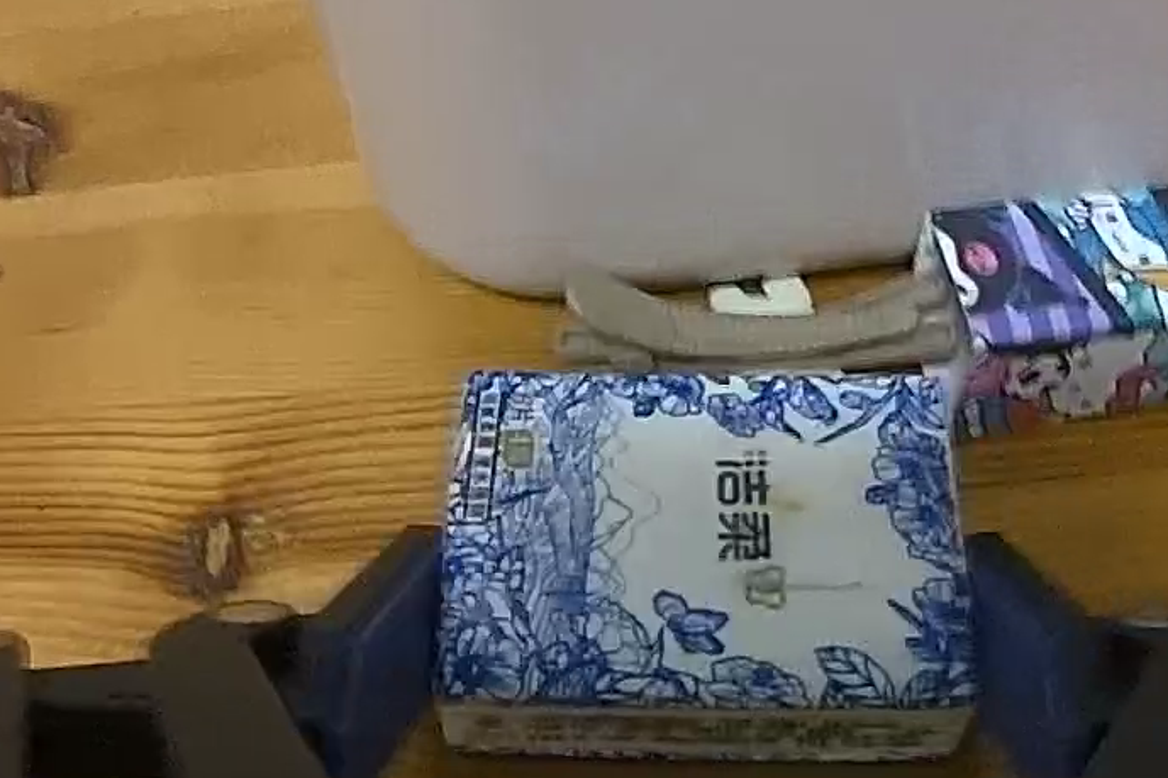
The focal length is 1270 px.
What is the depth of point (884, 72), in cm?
15.3
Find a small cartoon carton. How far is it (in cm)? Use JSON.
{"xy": [1107, 309], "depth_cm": 16.8}
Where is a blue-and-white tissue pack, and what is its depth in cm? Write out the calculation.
Position in the image: (706, 565)
Edges: (442, 569), (965, 563)
Span in the image = sqrt((965 - 442)^2 + (569 - 563)^2) = 523 px
True span: about 5.9 cm
Distance from the camera = focal length * true span / span in the image = 1270 * 5.9 / 523 = 14.3 cm
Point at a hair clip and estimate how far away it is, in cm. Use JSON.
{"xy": [756, 324], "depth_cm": 18.0}
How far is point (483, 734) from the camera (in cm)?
13.7
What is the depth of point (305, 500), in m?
0.17
